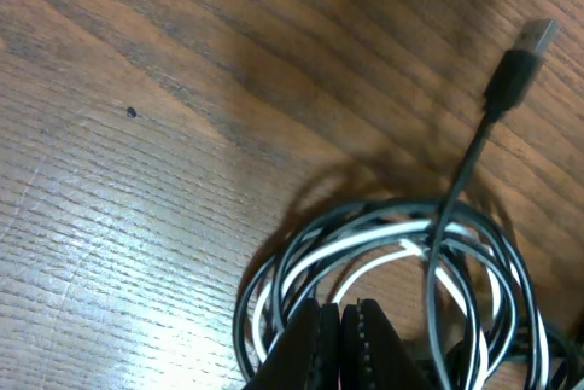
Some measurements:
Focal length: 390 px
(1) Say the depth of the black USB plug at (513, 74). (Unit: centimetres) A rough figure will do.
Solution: 17
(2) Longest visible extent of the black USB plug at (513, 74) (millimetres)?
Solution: 48
